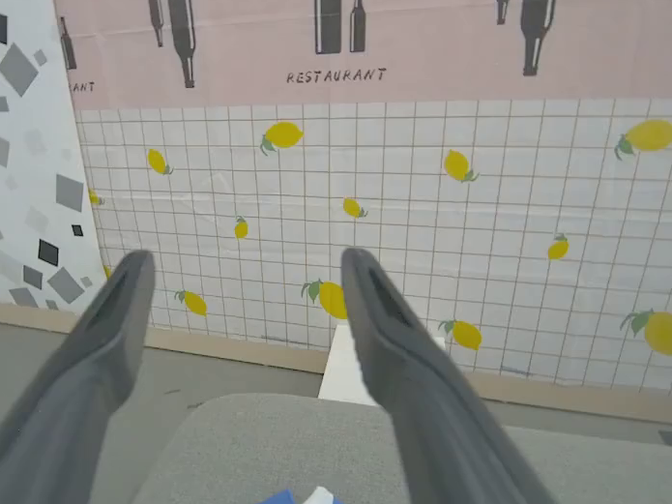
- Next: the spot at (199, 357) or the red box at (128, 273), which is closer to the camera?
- not visible
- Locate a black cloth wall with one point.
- no black cloth wall visible
